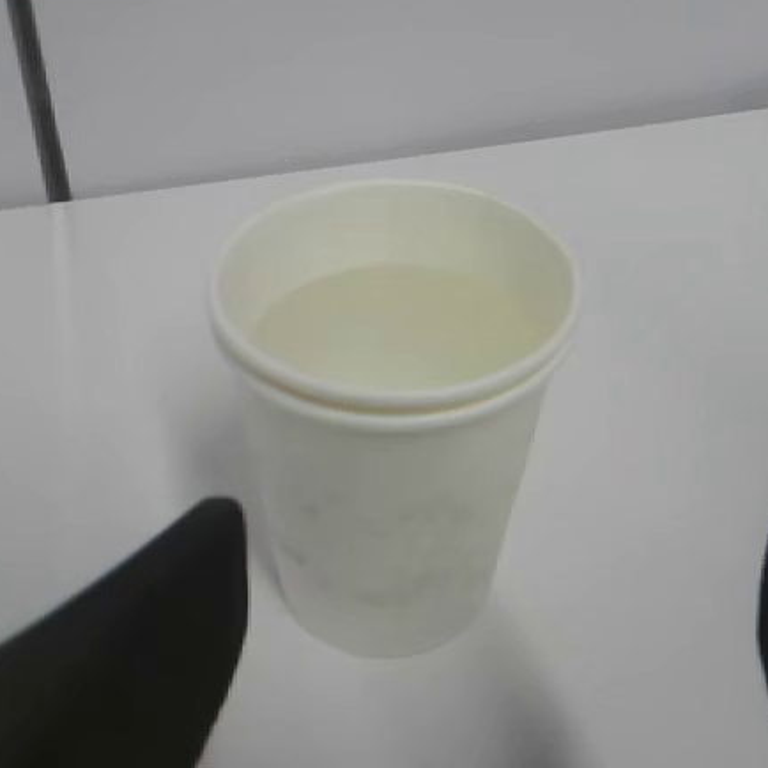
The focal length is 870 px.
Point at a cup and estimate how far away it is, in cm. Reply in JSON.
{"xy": [388, 453], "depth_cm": 14.6}
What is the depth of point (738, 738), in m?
0.184
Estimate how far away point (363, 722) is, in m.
0.180
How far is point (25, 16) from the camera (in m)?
0.306
